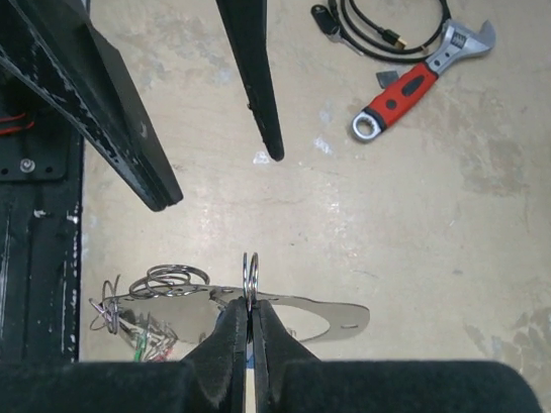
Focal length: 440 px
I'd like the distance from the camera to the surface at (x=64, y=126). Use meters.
0.43 meters
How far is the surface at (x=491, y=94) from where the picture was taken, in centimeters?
55 centimeters
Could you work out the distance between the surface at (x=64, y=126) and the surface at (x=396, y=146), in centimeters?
35 centimeters
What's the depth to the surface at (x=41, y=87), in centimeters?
10 centimeters
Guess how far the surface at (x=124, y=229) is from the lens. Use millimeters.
415 millimeters
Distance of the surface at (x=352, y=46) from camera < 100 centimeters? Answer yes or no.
Yes
